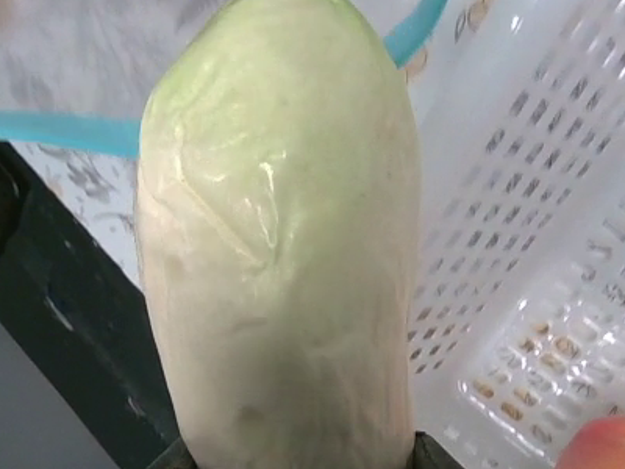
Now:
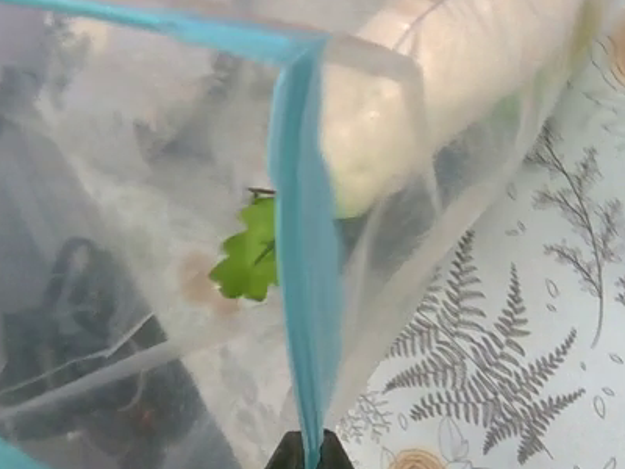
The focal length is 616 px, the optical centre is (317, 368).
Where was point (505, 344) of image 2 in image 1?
out of view
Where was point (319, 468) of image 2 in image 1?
on the gripper
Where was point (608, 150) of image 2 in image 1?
out of view
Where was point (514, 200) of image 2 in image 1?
out of view
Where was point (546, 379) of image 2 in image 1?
out of view
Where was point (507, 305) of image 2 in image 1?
out of view
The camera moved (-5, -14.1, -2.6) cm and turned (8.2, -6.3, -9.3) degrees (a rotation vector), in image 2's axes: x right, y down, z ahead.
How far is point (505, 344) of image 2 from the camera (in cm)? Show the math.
Match in image 1: out of view, so can't triangulate
Depth: about 30.8 cm
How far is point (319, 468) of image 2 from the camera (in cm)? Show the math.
Match in image 1: it moves with the camera, so can't triangulate
Depth: about 11.6 cm
